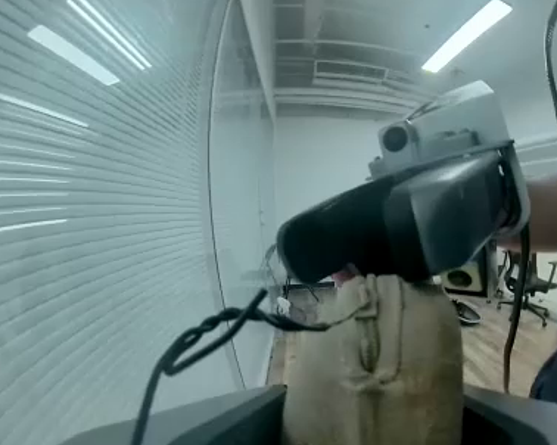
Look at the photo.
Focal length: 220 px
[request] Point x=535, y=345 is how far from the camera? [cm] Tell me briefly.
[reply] Point x=535, y=345 has a depth from the camera of 91.2 cm.
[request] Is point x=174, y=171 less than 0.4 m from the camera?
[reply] nope
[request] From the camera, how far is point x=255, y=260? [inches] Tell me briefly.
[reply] The camera is separated from point x=255, y=260 by 71.1 in.
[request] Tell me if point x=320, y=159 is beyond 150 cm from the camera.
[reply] yep
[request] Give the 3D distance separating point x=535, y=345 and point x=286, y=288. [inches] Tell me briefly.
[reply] The real-world distance between point x=535, y=345 and point x=286, y=288 is approximately 125.0 in.
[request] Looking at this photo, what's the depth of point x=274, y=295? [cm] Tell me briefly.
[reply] Point x=274, y=295 has a depth from the camera of 245.8 cm.
